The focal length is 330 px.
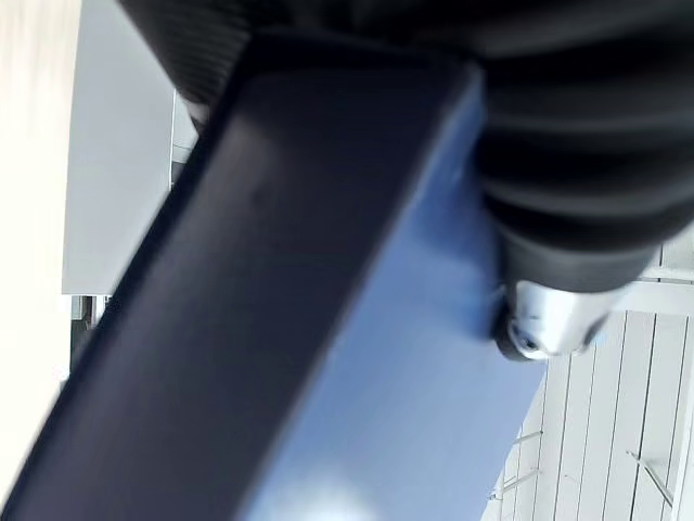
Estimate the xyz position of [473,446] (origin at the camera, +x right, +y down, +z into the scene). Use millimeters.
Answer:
(37, 56, 103)

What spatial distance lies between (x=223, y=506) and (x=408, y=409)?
37 millimetres

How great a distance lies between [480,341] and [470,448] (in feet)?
0.142

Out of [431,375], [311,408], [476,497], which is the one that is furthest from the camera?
[476,497]

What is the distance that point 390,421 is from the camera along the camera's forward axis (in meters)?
0.065

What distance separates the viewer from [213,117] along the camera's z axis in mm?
58

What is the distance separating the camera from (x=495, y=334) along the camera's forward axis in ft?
0.278

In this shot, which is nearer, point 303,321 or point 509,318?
point 303,321

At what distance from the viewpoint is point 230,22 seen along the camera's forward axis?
0.165 ft

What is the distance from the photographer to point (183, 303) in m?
0.056

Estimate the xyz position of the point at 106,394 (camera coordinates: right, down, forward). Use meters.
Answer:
(-0.043, 0.022, 0.057)

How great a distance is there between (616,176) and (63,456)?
0.099 metres

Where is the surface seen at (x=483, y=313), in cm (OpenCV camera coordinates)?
(3.0, 1.1, 7.7)

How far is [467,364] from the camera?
0.081 metres

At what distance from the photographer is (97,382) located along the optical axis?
0.057 m

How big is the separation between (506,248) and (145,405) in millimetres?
73

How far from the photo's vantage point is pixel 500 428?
0.114 meters

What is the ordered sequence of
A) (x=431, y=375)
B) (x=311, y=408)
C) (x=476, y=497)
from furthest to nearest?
(x=476, y=497) > (x=431, y=375) > (x=311, y=408)

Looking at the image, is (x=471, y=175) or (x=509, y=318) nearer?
(x=471, y=175)

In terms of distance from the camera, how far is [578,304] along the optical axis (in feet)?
0.220

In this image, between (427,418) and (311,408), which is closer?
(311,408)

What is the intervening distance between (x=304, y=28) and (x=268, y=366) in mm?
50

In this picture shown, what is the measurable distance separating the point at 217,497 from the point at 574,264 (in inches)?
2.76
